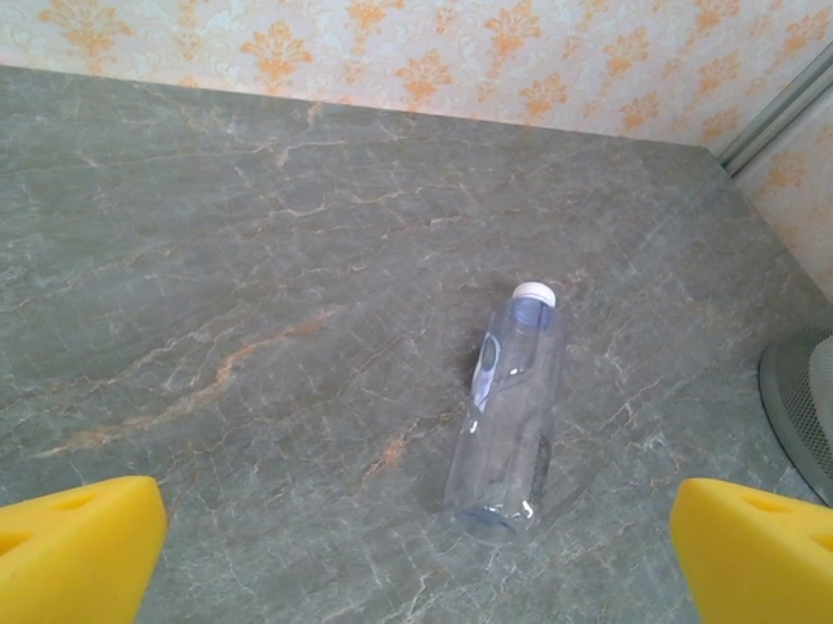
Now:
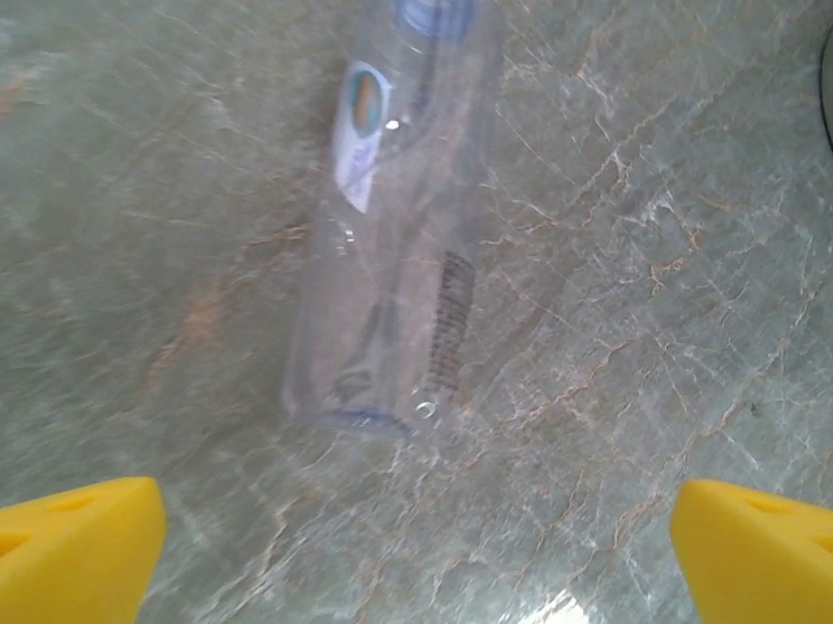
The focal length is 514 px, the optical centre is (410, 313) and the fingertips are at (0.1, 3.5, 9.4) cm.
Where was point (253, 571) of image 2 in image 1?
[404, 611]
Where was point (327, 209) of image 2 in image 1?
[463, 407]
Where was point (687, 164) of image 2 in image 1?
[673, 418]
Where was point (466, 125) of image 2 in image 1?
[542, 374]
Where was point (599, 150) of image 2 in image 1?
[617, 400]
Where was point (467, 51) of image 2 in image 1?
[547, 335]
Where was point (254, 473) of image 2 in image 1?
[411, 550]
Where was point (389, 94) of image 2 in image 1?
[499, 350]
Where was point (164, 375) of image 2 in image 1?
[370, 480]
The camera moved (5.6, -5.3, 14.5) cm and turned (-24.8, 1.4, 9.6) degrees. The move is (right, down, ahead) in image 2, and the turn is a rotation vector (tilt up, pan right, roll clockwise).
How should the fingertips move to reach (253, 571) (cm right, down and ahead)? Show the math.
In image 1: (404, 611)
Lens distortion: small
Corrected for the turn = (404, 611) rotated by (24.8, -1.4, -9.6) degrees = (419, 360)
Disparity in y = 360 - 571 = -211 px
Pixels from centre = 360 - 313 = 47 px
Depth = (focal length · move down - pixels from centre · move ahead) / disparity = (514 · (-5.3) - 47 · 14.5) / (-211) = (-2724.2 - 681.5) / (-211) = -3405.7 / (-211) = 16.1 cm
Right of the camera = (x - centre x) · depth / focal length = (253 - 410) · 16.1 / 514 = -4.9 cm
Down from the camera = (y - centre y) · depth / focal length = (571 - 313) · 16.1 / 514 = 8.1 cm
From the fingertips = (right, down, depth) - fingertips = (-4.9, 8.1, 16.1) - (0.1, 3.5, 9.4) = (-5.0, 4.6, 6.7) cm
Between the fingers? no
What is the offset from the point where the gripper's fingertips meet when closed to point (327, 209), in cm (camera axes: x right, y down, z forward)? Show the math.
In image 1: (463, 407)
Lens distortion: small
Corrected for the turn = (463, 407) rotated by (24.8, -1.4, -9.6) degrees = (447, 172)
Disparity in x = 447 - 327 = 120 px
Pixels from centre = 447 - 410 = 37 px
Depth = (focal length · move right - pixels from centre · move ahead) / disparity = (514 · 5.6 - 37 · 14.5) / 120 = (2878.4 - 536.5) / 120 = 2341.9 / 120 = 19.5 cm
Right of the camera = (x - centre x) · depth / focal length = (327 - 410) · 19.5 / 514 = -3.1 cm
Down from the camera = (y - centre y) · depth / focal length = (209 - 313) · 19.5 / 514 = -3.9 cm
From the fingertips = (right, down, depth) - fingertips = (-3.1, -3.9, 19.5) - (0.1, 3.5, 9.4) = (-3.2, -7.4, 10.1) cm
Between the fingers? no
